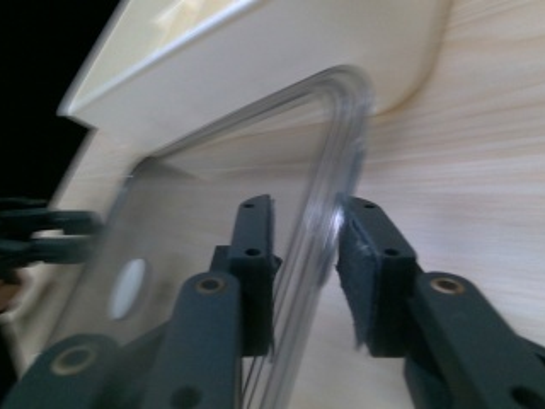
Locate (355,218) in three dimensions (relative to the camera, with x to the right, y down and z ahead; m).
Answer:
(0.020, 0.004, 0.090)

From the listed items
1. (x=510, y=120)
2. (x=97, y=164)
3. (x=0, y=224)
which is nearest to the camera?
(x=510, y=120)

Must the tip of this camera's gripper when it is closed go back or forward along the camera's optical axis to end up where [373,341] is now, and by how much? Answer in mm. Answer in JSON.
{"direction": "back", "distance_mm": 34}

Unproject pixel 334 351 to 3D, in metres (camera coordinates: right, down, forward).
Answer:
(0.022, 0.052, 0.131)

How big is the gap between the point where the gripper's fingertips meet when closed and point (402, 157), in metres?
0.062

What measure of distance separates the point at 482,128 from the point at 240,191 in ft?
0.426

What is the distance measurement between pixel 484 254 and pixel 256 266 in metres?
0.077

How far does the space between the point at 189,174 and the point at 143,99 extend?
0.066 meters

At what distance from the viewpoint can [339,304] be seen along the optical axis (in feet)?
0.429

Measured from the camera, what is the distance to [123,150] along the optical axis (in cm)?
41.6

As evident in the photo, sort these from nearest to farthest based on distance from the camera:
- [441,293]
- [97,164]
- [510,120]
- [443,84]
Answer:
1. [441,293]
2. [510,120]
3. [443,84]
4. [97,164]

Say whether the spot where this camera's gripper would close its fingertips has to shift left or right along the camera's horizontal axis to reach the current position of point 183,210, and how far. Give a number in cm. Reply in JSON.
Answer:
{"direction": "left", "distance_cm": 7.0}

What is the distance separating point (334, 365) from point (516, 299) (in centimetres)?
6.1

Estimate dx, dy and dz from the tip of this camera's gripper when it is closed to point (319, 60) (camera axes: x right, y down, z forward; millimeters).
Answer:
(8, -60, 26)

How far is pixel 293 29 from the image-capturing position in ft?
0.414

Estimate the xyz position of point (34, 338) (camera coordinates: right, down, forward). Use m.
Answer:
(-0.243, 0.137, 0.377)

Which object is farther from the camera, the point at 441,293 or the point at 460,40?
the point at 460,40

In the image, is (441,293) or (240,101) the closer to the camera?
(441,293)

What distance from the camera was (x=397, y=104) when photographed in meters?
0.158

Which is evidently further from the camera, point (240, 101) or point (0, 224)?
point (0, 224)

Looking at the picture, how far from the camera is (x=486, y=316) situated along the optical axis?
61mm

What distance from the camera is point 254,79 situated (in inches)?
6.39

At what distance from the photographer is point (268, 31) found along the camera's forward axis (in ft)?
0.425

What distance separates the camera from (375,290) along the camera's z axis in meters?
0.075

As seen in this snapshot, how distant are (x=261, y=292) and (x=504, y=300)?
0.073 m

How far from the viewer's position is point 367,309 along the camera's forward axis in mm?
78

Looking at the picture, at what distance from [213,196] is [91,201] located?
0.820 ft
